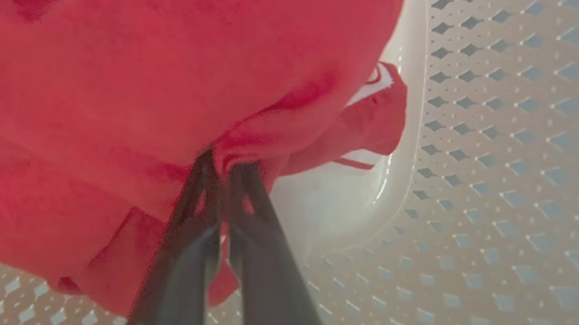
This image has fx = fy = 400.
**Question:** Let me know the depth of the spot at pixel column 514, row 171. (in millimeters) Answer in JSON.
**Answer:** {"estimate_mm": 182}

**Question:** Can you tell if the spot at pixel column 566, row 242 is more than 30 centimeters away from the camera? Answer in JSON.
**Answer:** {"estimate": false}

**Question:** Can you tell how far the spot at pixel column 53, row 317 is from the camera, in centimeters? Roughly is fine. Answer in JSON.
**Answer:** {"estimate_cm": 16}

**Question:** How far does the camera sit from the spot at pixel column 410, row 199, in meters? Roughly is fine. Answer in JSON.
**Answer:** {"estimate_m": 0.24}

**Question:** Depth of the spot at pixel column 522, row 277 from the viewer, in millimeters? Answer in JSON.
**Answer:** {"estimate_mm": 168}

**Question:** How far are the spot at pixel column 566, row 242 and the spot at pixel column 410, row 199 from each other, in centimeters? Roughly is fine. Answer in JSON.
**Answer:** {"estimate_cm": 9}

